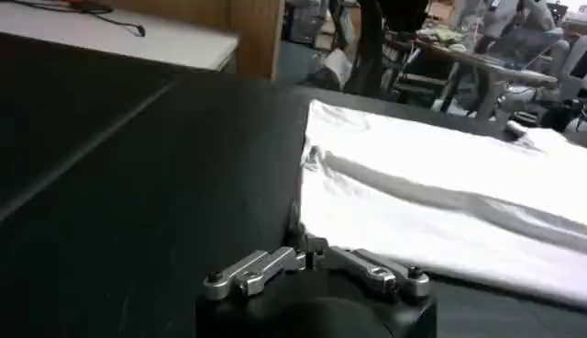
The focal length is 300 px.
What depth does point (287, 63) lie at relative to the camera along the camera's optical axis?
4.42 metres

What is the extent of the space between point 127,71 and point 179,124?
0.717 feet

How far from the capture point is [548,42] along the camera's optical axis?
5.339 feet

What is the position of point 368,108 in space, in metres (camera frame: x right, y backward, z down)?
(0.142, -0.557, -0.111)

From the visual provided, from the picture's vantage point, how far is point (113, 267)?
7.59 inches

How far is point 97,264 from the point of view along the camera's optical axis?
0.632 feet

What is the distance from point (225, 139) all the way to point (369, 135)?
0.20 metres

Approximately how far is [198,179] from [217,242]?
0.08 metres

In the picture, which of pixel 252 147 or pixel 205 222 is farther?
pixel 252 147

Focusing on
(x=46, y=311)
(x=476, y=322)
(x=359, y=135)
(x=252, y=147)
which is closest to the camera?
(x=46, y=311)

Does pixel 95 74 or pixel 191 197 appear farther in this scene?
pixel 95 74

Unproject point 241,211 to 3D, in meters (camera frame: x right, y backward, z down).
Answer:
(-0.043, -0.261, 0.036)

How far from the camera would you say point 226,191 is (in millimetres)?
281

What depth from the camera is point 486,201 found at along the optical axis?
294mm

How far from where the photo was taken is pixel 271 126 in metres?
0.42

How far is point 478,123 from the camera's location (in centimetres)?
59.8

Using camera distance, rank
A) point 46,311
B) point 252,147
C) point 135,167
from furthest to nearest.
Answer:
1. point 252,147
2. point 135,167
3. point 46,311

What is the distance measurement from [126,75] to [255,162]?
12.18 inches

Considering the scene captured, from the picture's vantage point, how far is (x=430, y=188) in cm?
29.8

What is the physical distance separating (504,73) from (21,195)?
186.8cm

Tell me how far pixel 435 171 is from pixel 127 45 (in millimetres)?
694

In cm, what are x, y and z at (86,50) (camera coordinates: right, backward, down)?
(-38.7, -56.7, -22.5)
